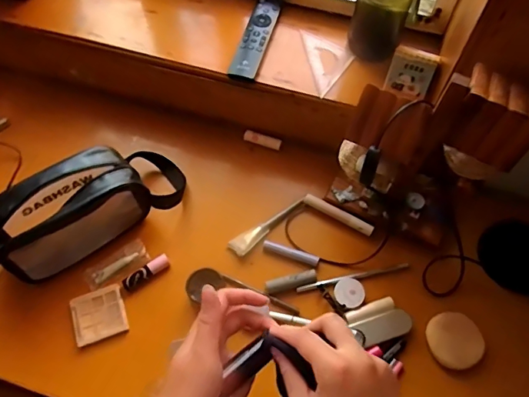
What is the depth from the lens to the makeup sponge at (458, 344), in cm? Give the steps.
Opposite edges: (426, 340), (484, 340)
Actual span parallel to the image plane: about 8.1 cm
Span in pixels = 484 - 426 = 58 px
Focal length: about 460 px
Depth = focal length * actual span / span in pixels = 460 * 8.1 / 58 = 64.2 cm
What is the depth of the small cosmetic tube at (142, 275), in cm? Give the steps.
Opposite edges: (123, 288), (168, 258)
Actual span parallel to the image plane: about 7.9 cm
Span in pixels = sqrt((168 - 123)^2 + (288 - 258)^2) = 54 px
Depth = focal length * actual span / span in pixels = 460 * 7.9 / 54 = 67.3 cm
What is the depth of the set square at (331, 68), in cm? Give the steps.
Opposite edges: (300, 30), (321, 98)
Actual span parallel to the image plane: about 11.2 cm
Span in pixels = sqrt((321 - 300)^2 + (98 - 30)^2) = 71 px
Depth = focal length * actual span / span in pixels = 460 * 11.2 / 71 = 72.6 cm
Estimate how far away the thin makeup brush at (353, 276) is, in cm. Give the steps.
Opposite edges: (296, 290), (409, 264)
Actual span parallel to the image plane: about 17.0 cm
Span in pixels = sqrt((409 - 296)^2 + (290 - 264)^2) = 116 px
Depth = focal length * actual span / span in pixels = 460 * 17.0 / 116 = 67.4 cm
